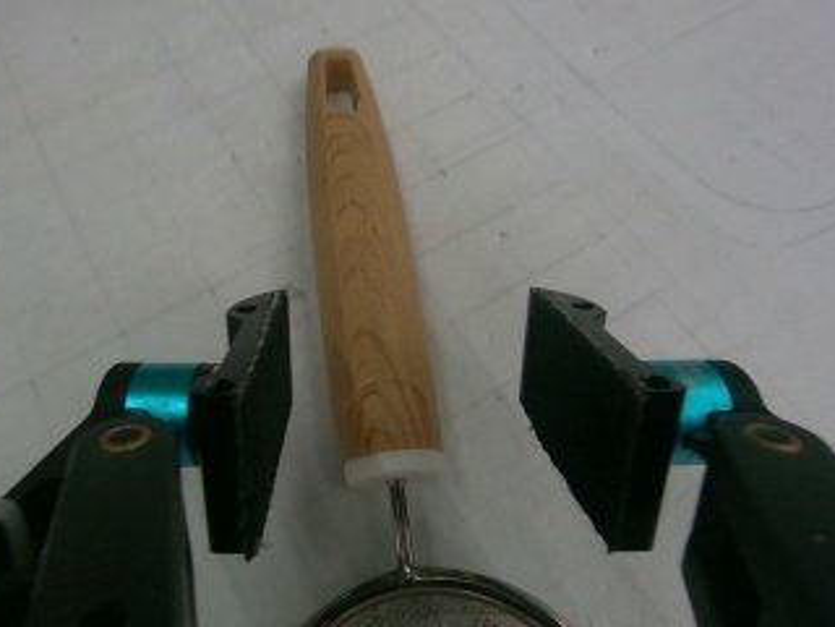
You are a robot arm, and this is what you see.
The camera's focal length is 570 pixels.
Q: Give me the width of the handle seen at column 374, row 335, please. Reply in plain English.
A: That'd be about 2.2 cm.
